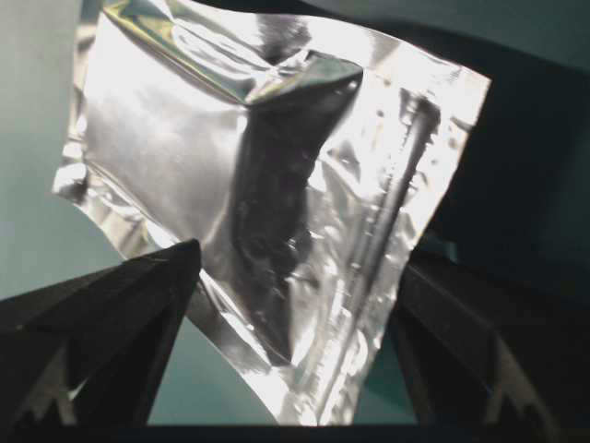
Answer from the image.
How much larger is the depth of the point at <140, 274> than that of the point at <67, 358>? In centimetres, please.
3.6 cm

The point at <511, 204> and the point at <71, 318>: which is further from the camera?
the point at <511, 204>

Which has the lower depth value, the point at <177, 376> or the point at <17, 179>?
the point at <177, 376>

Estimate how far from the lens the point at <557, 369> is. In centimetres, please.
7.8 cm

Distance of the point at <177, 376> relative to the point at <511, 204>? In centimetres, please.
17.0 cm

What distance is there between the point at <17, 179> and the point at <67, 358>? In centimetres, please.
28.4 cm

